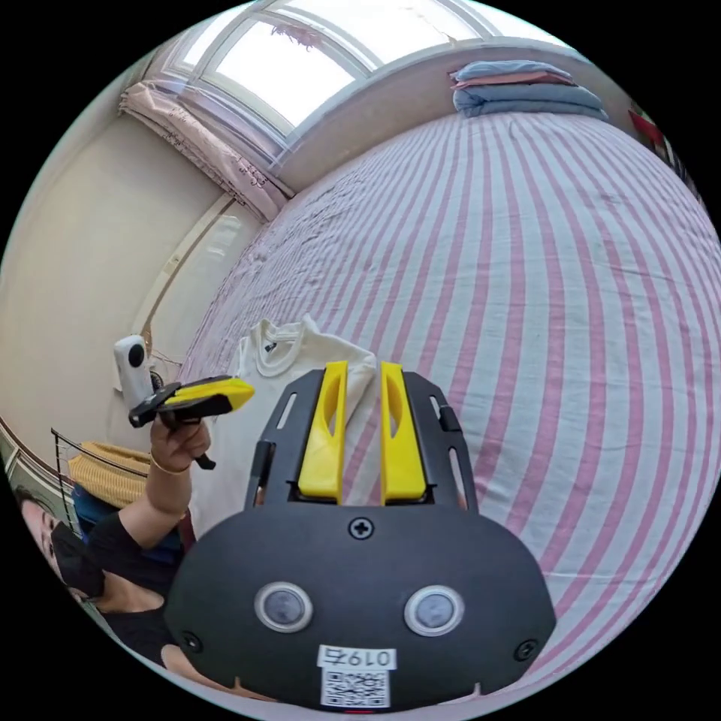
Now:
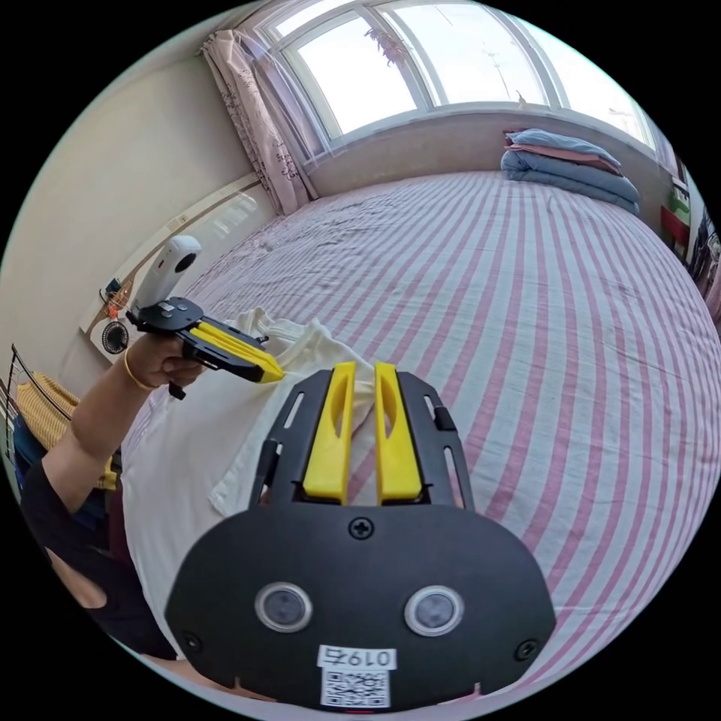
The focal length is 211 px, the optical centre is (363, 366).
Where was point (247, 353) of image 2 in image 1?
moved
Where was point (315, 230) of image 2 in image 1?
[297, 229]
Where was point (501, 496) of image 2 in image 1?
[488, 449]
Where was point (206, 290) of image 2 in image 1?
[220, 315]
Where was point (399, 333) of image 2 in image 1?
[379, 307]
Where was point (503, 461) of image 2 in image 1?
[486, 413]
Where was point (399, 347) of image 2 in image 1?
[380, 321]
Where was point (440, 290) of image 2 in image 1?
[411, 253]
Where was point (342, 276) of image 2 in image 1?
[325, 267]
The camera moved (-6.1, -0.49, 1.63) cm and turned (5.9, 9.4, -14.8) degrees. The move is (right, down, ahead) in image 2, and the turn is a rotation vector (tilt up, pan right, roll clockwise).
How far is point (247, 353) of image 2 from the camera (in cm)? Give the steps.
Match in image 1: it moved, so can't triangulate
Depth: about 25.4 cm
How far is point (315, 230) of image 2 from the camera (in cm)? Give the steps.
Match in image 1: (297, 229)
Lens distortion: too large to triangulate
Depth: about 87.1 cm
